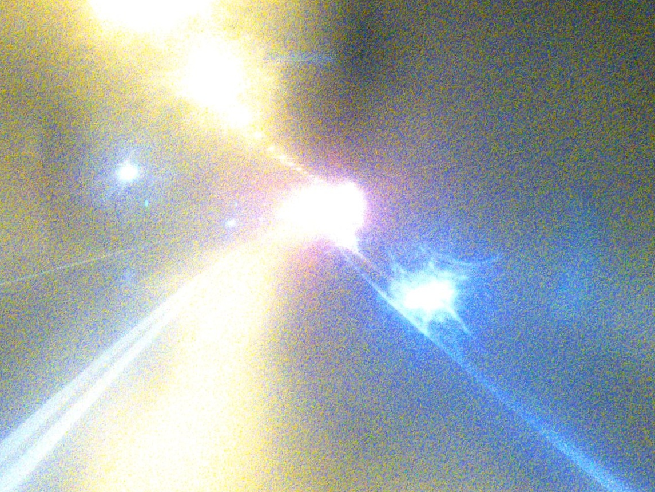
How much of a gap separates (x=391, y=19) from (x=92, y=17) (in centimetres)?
593

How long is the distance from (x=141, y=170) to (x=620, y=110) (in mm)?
36624

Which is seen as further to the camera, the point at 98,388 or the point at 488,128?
the point at 488,128

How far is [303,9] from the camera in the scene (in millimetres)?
17600

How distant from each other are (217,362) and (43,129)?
1765 cm

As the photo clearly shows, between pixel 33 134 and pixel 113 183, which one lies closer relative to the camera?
pixel 33 134

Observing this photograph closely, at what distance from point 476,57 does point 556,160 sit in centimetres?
421

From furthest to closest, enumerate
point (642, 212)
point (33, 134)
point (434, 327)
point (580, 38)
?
1. point (33, 134)
2. point (434, 327)
3. point (580, 38)
4. point (642, 212)

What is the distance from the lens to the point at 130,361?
8906 millimetres

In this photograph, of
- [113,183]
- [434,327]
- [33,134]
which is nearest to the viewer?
[434,327]

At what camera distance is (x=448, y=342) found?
422 inches

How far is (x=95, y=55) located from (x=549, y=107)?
13506 mm

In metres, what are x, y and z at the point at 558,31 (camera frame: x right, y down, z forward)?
(2.90, -2.58, 11.67)

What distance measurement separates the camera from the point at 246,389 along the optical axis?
25.0ft

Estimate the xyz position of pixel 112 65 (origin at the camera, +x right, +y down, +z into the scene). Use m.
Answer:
(-5.74, -4.59, 24.24)

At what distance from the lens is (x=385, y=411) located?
7062 millimetres

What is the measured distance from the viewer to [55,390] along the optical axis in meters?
7.09

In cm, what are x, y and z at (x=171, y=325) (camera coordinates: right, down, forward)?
(-195, 94, 1149)

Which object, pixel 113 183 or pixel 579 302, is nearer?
pixel 579 302

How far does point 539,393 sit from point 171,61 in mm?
18883

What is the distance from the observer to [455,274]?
1860 centimetres

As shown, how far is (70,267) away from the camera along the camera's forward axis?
21715 mm

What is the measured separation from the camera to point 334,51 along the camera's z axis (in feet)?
74.3
